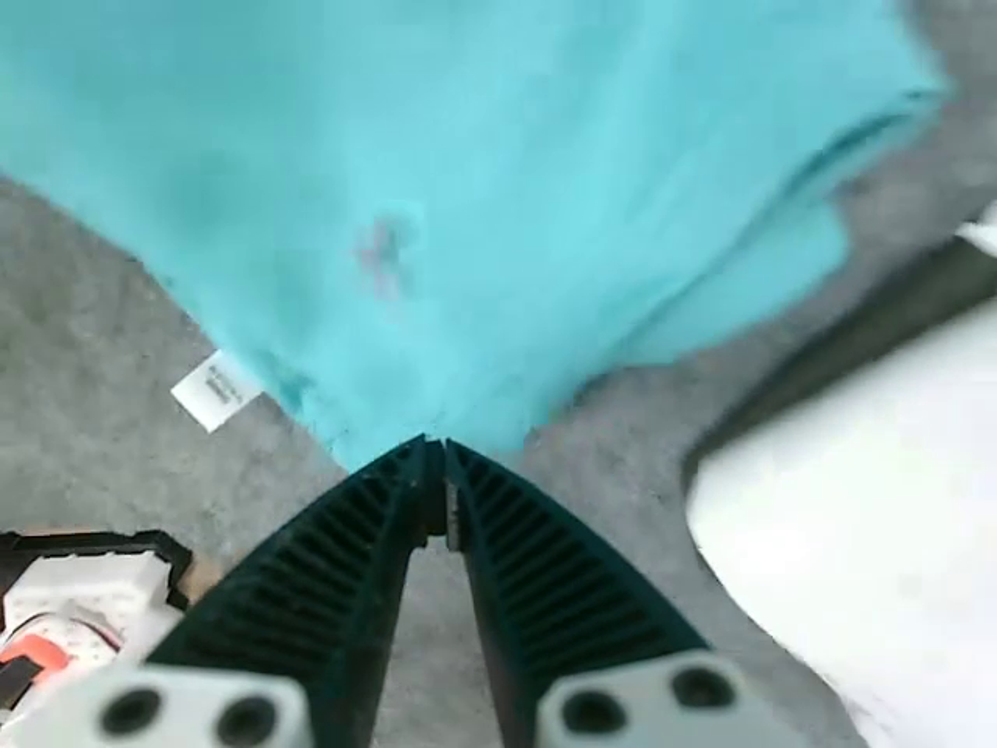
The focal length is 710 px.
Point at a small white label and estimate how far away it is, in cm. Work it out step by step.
Position in the image: (215, 390)
Opposite edges: (195, 368), (235, 412)
Span in pixels = √((235 − 195)² + (412 − 368)²) = 59 px
Real span ≈ 1.7 cm
Distance from the camera = focal length × real span ÷ span in pixels = 710 × 1.7 ÷ 59 = 20.5 cm
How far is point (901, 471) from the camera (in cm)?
15.0
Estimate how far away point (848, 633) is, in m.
0.164
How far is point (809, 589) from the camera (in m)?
0.164
